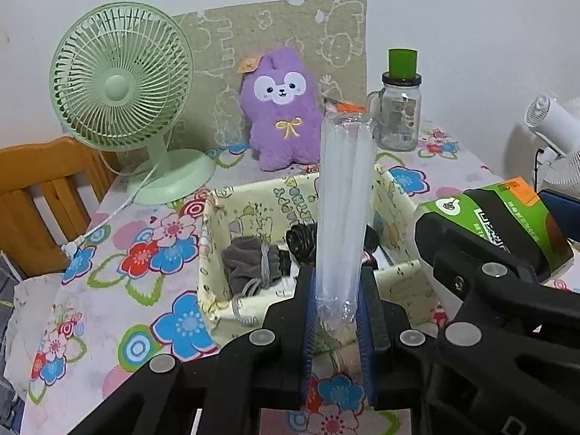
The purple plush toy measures 128 mm across.
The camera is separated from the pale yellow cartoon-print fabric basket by 344 mm.
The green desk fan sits 329 mm from the camera.
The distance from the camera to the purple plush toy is 534 mm.
